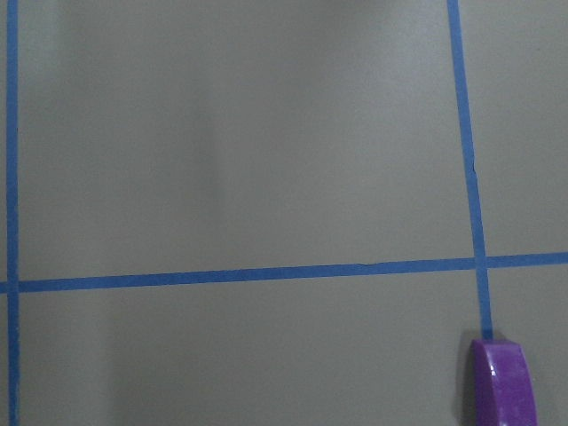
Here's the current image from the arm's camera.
The spot at pixel column 69, row 203 to the spot at pixel column 170, row 134, how far in mm? Reply in plain English. -> The real-world distance between the spot at pixel column 69, row 203 and the spot at pixel column 170, row 134 is approximately 106 mm.
need distance the spot at pixel column 165, row 165 to the spot at pixel column 417, row 31
Measure in mm. Reply in plain English. -> The real-world distance between the spot at pixel column 165, row 165 and the spot at pixel column 417, row 31 is approximately 255 mm.
Measure how far the spot at pixel column 468, row 107 and the spot at pixel column 508, row 307 are from each other. Measure in mm. Reply in plain English. -> The Euclidean distance from the spot at pixel column 468, row 107 to the spot at pixel column 508, row 307 measures 177 mm.
Along the viewing direction, how far away is the spot at pixel column 468, row 107 in mm? Reply in plain English. -> The camera is separated from the spot at pixel column 468, row 107 by 366 mm.
How far from the camera would you say the spot at pixel column 226, row 186 is in mm? Reply in plain English. -> In camera coordinates, the spot at pixel column 226, row 186 has a depth of 360 mm.
